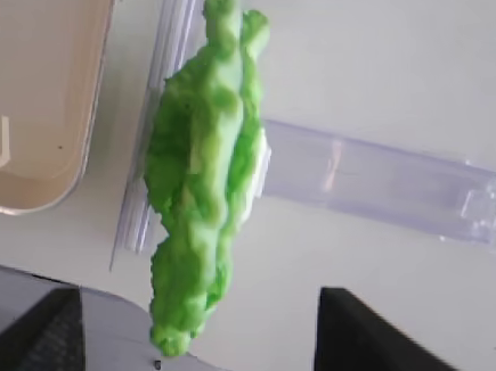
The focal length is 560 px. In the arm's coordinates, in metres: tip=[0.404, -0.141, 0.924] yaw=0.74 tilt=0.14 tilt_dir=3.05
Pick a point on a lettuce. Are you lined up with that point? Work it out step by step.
Lettuce: at (204, 202)
Going straight down, the gripper lands at: (204, 295)
Offset right in the picture ≈ 0.000 m
Offset up in the picture ≈ 0.024 m
Picture right, in the arm's axes = (cos(yaw), sin(yaw)) = (cos(0.74), sin(0.74)) = (0.738, 0.674)
Picture up, in the arm's axes = (-sin(yaw), cos(yaw)) = (-0.674, 0.738)
Move = offset right * picture right + offset up * picture up = 0.000 * (0.738, 0.674) + 0.024 * (-0.674, 0.738) = (-0.016, 0.018) m
Goal = tip + move = (0.404, -0.141) + (-0.016, 0.018) = (0.388, -0.123) m
Distance to move = sqrt((-0.016)^2 + 0.018^2) = 0.024 m
Lined up (within 0.02 m)? 0.024 >= 0.02, so no
